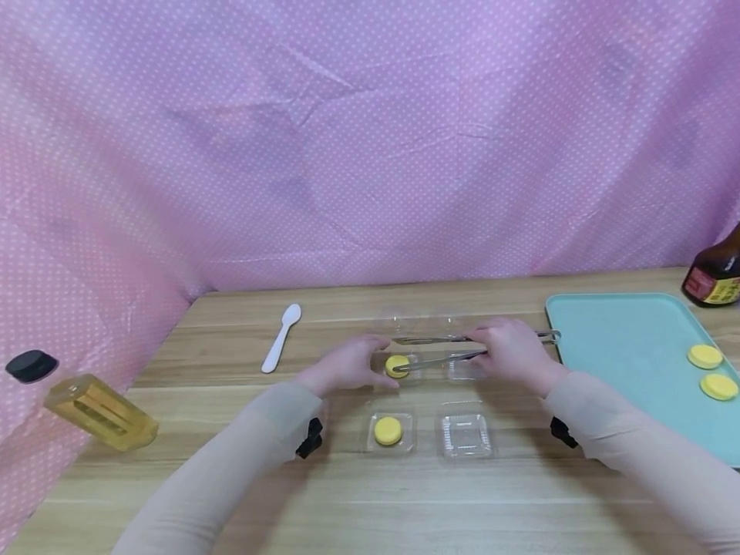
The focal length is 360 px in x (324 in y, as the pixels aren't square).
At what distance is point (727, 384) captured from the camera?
0.414 metres

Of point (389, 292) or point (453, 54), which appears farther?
point (389, 292)

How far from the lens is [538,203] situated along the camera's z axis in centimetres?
57.6

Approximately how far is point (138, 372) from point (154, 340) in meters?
0.063

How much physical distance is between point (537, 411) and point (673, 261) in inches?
17.65

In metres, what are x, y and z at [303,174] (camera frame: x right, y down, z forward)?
(-0.109, -0.192, 0.617)

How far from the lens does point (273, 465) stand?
37.0cm

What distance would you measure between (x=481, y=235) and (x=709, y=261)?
0.353m

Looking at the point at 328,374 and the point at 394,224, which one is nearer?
the point at 328,374

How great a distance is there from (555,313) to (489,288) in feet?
0.466

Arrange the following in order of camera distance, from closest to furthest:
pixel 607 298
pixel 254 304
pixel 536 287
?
pixel 607 298, pixel 536 287, pixel 254 304

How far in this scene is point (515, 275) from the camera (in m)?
0.697

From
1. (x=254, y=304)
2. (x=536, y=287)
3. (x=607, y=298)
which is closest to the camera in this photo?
(x=607, y=298)

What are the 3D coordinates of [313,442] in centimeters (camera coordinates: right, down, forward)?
(-6.5, 21.4, 42.7)

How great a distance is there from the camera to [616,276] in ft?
2.132

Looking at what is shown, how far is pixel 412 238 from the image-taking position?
624mm

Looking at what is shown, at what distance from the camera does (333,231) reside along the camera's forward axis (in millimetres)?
670

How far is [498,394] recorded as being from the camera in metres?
0.482

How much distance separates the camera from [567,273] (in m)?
0.660

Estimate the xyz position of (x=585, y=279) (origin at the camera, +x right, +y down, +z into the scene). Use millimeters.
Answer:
(422, 5, 659)

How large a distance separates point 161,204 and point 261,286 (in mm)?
239

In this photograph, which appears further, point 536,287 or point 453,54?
point 536,287

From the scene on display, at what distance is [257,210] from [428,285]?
0.356 metres
